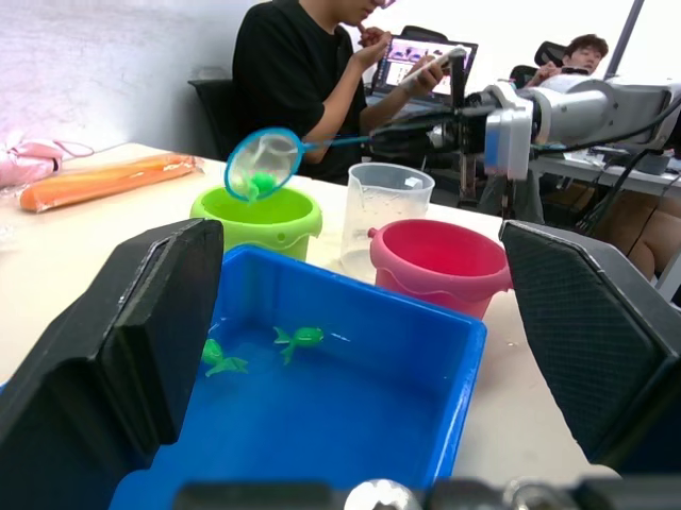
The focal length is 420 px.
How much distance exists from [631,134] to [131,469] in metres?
0.453

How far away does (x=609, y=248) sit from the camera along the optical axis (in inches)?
2.90

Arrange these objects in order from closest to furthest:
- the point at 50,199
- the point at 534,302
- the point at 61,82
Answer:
the point at 534,302, the point at 50,199, the point at 61,82

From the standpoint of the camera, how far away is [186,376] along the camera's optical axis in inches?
2.94

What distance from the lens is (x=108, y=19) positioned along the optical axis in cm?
77.0

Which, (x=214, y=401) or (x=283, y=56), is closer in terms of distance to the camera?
(x=214, y=401)

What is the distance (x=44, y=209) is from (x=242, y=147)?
12.69 inches

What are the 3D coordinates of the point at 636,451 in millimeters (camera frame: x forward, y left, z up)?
(63, -45, -30)

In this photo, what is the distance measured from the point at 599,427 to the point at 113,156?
0.876 meters

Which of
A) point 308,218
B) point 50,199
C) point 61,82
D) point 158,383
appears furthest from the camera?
point 61,82

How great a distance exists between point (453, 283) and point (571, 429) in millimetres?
221

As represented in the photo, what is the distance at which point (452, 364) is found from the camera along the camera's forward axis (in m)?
0.292

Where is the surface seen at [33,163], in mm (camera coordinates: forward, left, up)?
(600, 435, 129)

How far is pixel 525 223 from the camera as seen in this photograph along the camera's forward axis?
3.66 inches

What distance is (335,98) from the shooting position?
1002 millimetres

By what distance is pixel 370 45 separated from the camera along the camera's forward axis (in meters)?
1.047

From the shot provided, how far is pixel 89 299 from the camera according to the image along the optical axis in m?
0.061

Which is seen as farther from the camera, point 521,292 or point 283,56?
point 283,56

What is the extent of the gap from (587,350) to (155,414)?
70 millimetres

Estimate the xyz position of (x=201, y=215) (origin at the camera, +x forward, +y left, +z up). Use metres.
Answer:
(0.335, 0.108, 0.030)

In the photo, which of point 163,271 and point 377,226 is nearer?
point 163,271

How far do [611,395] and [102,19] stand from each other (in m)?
0.949

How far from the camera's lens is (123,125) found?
85.1cm
